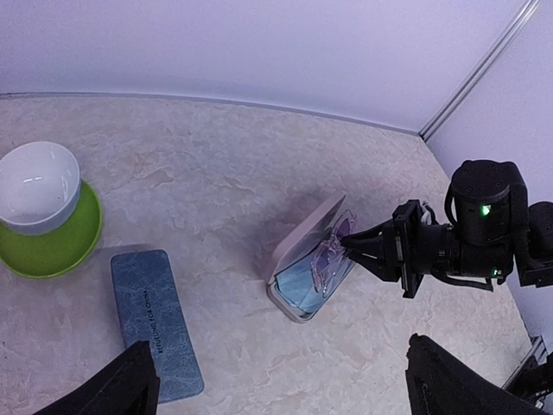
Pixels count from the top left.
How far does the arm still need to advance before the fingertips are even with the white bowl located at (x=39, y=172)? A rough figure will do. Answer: Roughly 22 centimetres.
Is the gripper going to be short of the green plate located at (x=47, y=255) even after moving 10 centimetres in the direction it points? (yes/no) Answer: Yes.
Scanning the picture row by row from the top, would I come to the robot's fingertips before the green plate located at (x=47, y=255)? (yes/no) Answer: No.
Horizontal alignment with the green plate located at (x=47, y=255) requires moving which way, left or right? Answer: Looks like left.
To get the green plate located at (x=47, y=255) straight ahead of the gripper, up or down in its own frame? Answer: Go down.
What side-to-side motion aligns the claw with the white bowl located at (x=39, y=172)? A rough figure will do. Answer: Estimate: 29 centimetres left.
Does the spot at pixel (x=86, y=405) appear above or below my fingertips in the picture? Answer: The spot at pixel (x=86, y=405) appears below the fingertips in the picture.
